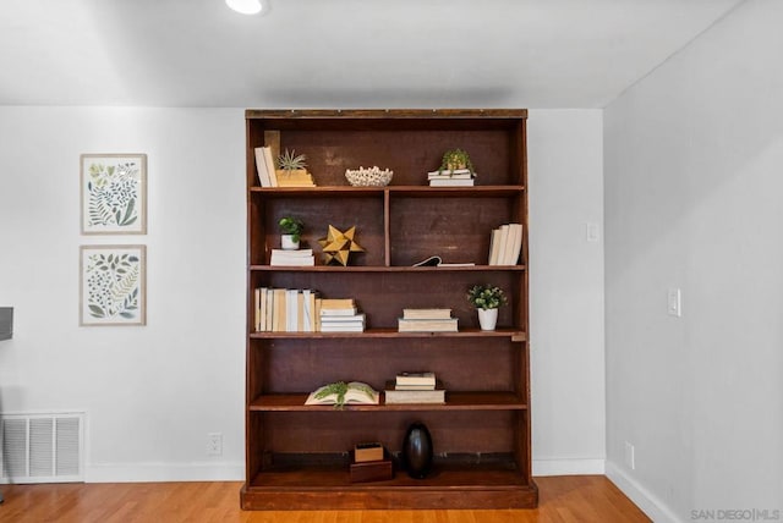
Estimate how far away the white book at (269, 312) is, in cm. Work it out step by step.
Edges: (269, 288), (270, 331)
Actual size ≈ 25.0 cm
Apparent size = √((270 - 269)² + (331 - 288)²) = 43 px
Focal length ≈ 520 px
Distance from the camera = focal length × actual size / apparent size = 520 × 25.0 / 43 = 302.3 cm
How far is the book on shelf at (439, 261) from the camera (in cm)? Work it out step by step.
Edges: (413, 264), (475, 264)
Actual size ≈ 35.9 cm
Apparent size = 475 - 413 = 62 px
Distance from the camera = focal length × actual size / apparent size = 520 × 35.9 / 62 = 301.1 cm
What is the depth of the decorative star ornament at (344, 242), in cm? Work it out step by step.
Edges: (321, 249), (364, 249)
Actual size ≈ 25.2 cm
Apparent size = 364 - 321 = 43 px
Distance from the camera = focal length × actual size / apparent size = 520 × 25.2 / 43 = 304.7 cm
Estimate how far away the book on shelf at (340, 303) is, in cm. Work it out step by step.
Edges: (320, 304), (356, 304)
Actual size ≈ 21.0 cm
Apparent size = 356 - 320 = 36 px
Distance from the camera = focal length × actual size / apparent size = 520 × 21.0 / 36 = 303.3 cm
